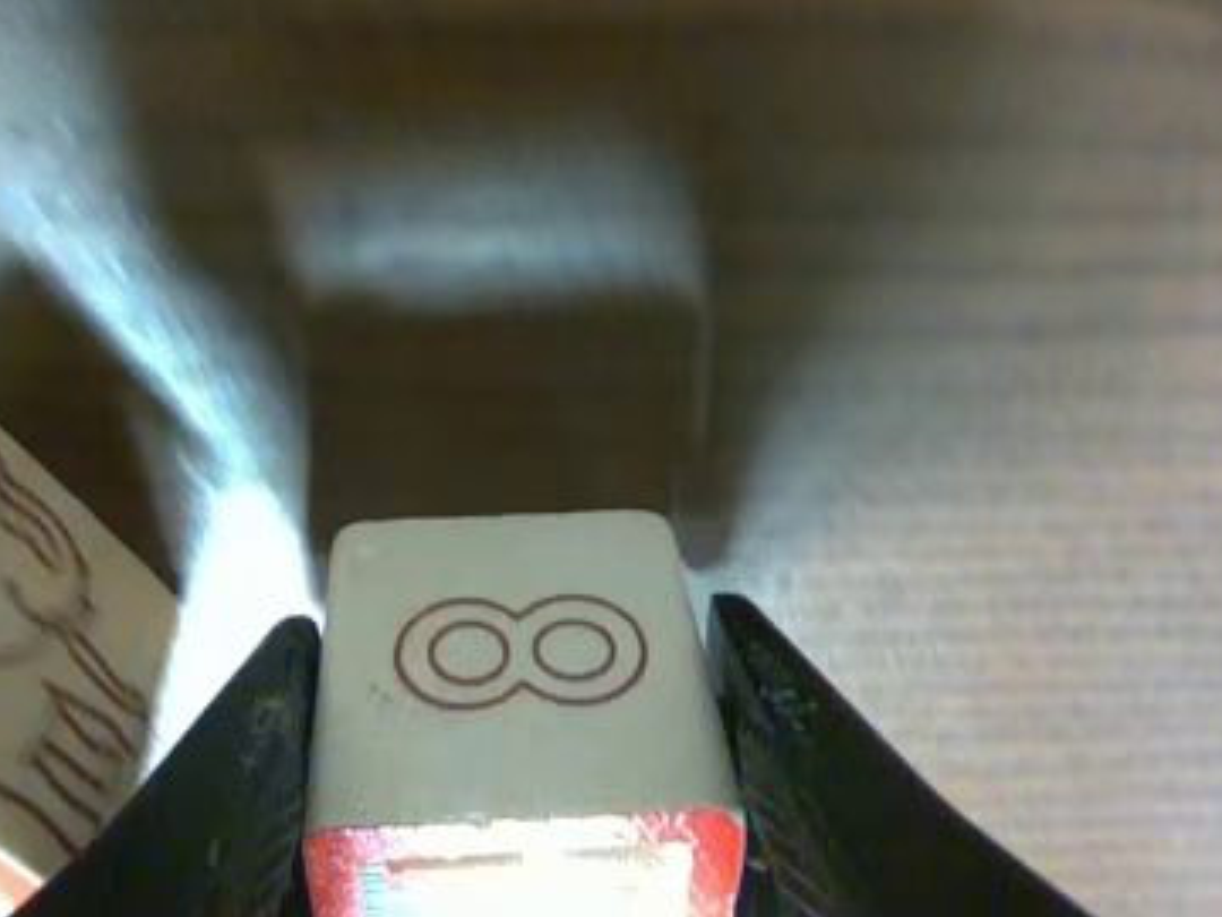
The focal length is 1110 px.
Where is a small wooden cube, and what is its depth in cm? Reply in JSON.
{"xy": [510, 660], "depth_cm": 8.3}
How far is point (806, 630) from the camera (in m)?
0.11
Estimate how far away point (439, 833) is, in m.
0.07
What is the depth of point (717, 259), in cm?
8.6
